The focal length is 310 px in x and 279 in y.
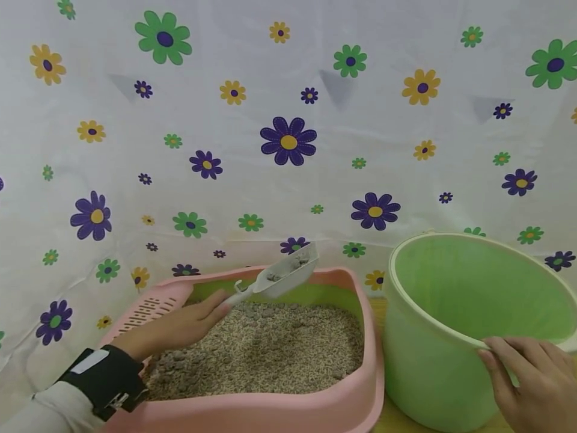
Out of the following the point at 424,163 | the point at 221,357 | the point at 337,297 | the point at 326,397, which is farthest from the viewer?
the point at 337,297

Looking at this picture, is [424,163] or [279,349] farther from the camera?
[279,349]

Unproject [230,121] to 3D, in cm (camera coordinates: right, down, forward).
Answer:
(-9.5, -17.5, 53.0)

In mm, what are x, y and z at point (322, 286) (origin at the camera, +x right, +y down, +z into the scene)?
(75, 169, 665)

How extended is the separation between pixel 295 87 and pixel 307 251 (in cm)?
29.1

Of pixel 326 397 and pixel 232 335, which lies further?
pixel 232 335

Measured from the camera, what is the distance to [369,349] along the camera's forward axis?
45.3 centimetres

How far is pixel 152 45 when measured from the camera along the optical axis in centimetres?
48.1

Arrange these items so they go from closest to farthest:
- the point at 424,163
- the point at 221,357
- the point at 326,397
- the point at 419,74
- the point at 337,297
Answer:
the point at 326,397 < the point at 419,74 < the point at 424,163 < the point at 221,357 < the point at 337,297

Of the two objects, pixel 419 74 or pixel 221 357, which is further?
pixel 221 357

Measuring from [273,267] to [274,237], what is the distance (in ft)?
0.54

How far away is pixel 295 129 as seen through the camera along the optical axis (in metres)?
0.52

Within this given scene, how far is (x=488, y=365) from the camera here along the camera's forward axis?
309 millimetres

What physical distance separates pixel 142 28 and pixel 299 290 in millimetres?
571

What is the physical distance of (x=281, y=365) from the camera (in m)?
0.58

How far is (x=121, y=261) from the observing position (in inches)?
26.99

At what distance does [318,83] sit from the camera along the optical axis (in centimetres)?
47.7

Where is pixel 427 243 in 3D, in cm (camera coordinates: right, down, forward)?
(25.3, 5.5, 53.5)

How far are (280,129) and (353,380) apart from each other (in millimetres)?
435

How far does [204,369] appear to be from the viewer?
0.59m

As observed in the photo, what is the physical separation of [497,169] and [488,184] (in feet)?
0.11

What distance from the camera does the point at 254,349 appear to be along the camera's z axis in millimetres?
625

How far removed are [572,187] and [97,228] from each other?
883mm
